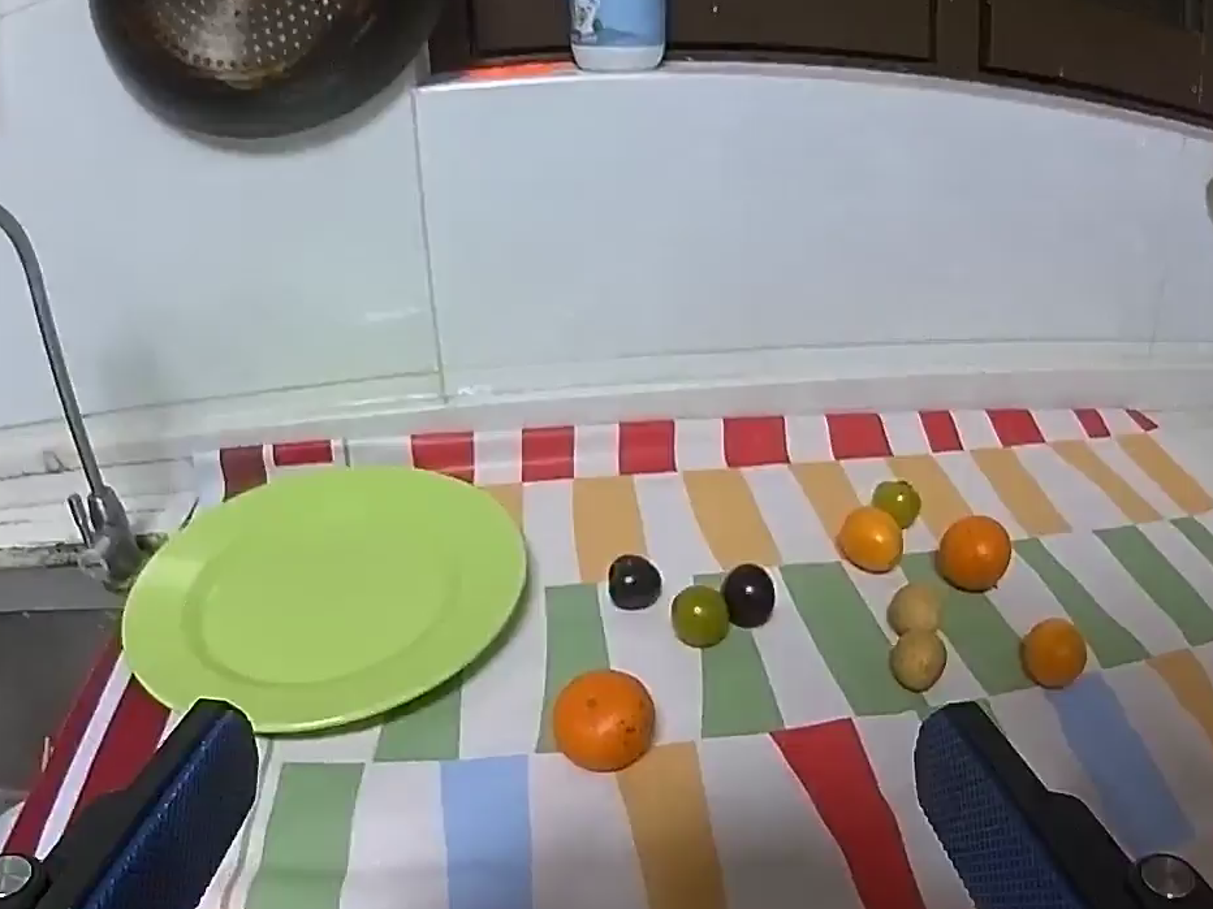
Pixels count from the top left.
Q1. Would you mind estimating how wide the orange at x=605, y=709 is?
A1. 4.0 cm.

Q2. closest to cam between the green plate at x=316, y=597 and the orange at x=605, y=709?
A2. The orange.

